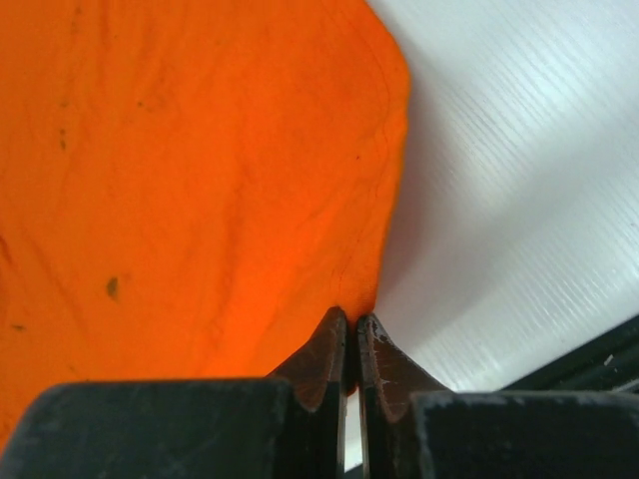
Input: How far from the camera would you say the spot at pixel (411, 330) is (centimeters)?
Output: 24.5
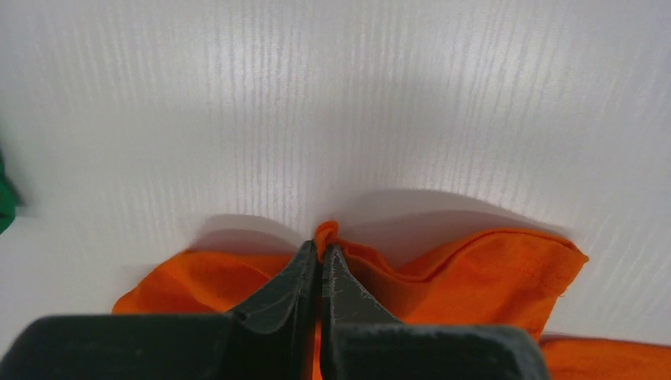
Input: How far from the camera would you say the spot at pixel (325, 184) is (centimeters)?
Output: 13.7
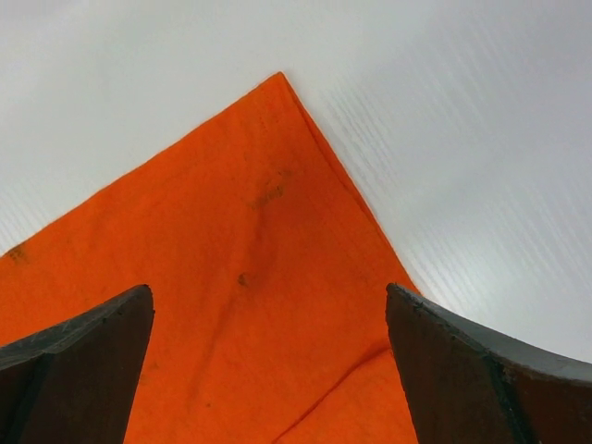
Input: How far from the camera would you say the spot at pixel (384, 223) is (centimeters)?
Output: 21.8
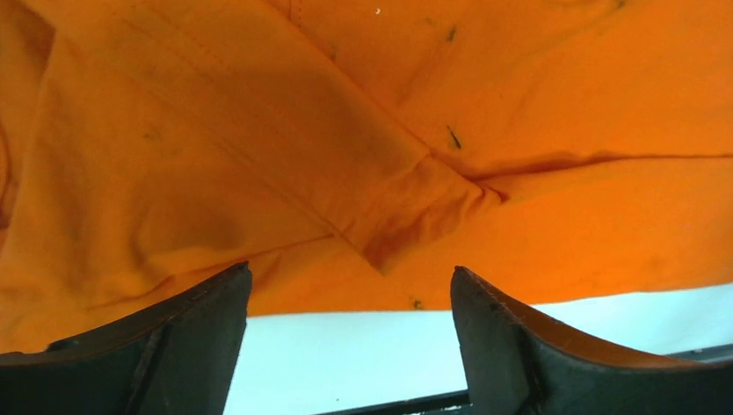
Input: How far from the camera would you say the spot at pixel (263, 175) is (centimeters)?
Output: 15.7
